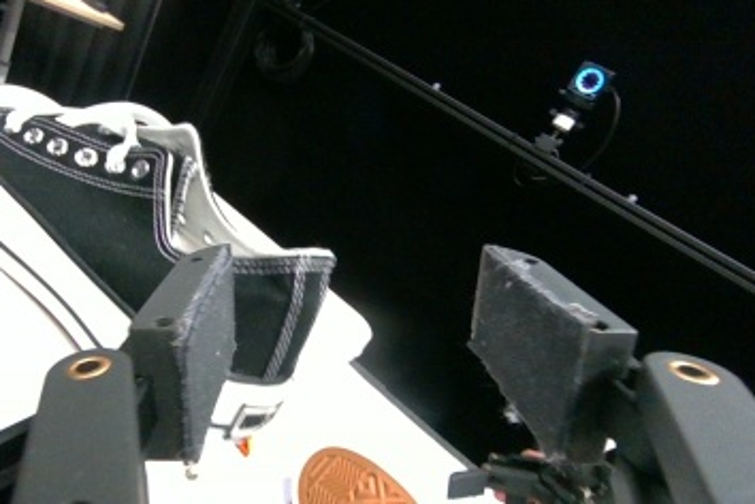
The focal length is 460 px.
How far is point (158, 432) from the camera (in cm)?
7.2
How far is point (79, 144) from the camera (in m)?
0.216
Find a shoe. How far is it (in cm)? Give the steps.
Pixel: (88, 201)
Edges: (57, 319), (202, 156)
Size in the image = sqrt((202 - 57)^2 + (319 - 156)^2) = 218 px
Actual size ≈ 8.9 cm
Depth = focal length * actual size / size in the image = 460 * 8.9 / 218 = 18.8 cm
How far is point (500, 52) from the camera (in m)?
1.205
